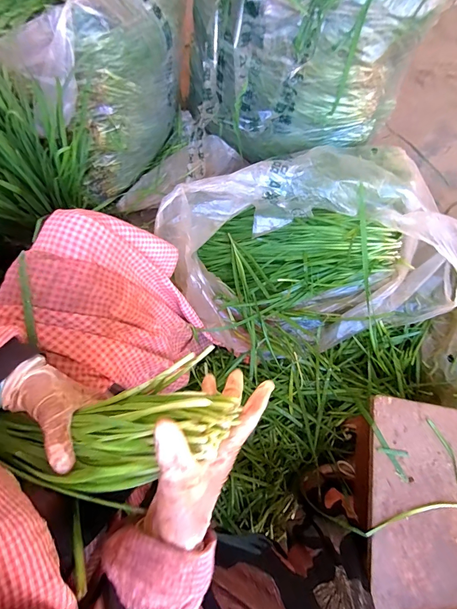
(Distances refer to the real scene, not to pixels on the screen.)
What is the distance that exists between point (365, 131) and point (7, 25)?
73.4 cm

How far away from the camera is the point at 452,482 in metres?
0.439

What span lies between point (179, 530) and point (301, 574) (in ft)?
0.759

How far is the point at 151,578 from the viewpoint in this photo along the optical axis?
0.741 ft

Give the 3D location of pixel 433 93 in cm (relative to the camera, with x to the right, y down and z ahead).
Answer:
(72.2, -74.3, 109.9)

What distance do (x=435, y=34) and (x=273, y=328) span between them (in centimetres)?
130.4

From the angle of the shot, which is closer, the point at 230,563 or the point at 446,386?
the point at 230,563

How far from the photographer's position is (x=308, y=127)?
2.457ft

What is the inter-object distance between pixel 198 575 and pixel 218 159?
854 mm

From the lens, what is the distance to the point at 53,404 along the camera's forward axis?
287 millimetres

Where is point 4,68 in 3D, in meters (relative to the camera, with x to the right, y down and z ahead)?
(-0.394, -0.416, 0.560)

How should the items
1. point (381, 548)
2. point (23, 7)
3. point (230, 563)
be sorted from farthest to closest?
1. point (23, 7)
2. point (381, 548)
3. point (230, 563)

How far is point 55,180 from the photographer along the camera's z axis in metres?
0.610

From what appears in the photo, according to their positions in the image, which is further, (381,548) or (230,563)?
(381,548)

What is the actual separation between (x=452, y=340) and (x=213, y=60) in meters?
0.748

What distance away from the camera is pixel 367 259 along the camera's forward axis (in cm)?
64.5

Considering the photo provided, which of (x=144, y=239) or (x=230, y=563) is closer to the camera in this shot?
(x=230, y=563)

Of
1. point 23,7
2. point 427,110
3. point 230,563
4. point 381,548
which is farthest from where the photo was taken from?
point 427,110

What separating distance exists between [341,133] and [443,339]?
526 mm

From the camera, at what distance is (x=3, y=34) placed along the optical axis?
526 mm

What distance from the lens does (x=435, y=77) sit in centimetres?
112.2

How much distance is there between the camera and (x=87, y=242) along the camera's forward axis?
429 millimetres

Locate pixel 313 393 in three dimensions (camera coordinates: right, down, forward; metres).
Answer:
(0.182, 0.191, 0.671)
